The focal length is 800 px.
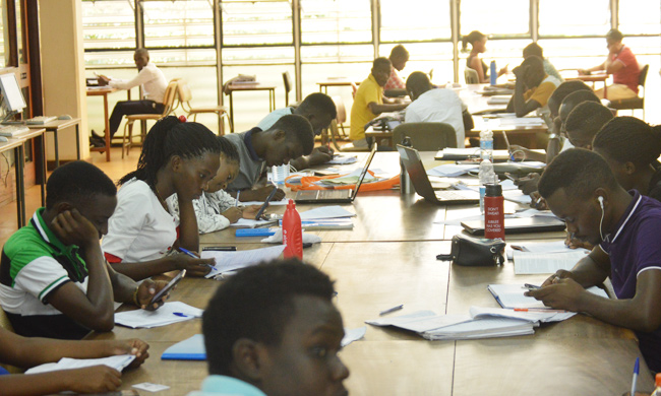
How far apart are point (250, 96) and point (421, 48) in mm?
2545

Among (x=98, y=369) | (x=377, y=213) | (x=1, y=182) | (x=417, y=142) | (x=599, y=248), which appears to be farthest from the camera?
(x=1, y=182)

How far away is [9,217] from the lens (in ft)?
21.2

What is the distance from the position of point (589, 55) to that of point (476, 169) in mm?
7596

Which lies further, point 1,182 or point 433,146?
point 1,182

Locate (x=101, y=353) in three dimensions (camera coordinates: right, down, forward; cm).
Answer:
(-49, 34, 172)

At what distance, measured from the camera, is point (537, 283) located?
7.49ft

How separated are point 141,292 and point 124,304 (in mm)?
142

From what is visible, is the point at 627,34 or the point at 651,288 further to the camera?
the point at 627,34

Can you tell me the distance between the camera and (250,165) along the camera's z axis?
4172 millimetres

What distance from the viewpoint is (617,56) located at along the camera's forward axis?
9977 millimetres

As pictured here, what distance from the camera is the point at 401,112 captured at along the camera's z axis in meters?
6.99

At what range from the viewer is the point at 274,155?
4094 millimetres

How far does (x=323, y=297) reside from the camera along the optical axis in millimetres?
1143

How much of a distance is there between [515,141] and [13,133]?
12.3 feet

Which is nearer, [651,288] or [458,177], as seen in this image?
[651,288]

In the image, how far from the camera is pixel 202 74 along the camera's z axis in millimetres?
11484

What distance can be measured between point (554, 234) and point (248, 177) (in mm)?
1770

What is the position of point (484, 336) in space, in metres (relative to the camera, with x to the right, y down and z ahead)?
(0.36, 0.33, 1.87)

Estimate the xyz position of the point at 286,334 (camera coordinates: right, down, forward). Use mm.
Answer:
(-60, 186, 1086)

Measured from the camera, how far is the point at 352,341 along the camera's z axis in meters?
1.86

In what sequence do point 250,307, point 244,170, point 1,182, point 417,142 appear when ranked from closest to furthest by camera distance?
point 250,307 < point 244,170 < point 417,142 < point 1,182

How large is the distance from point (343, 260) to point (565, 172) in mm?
809
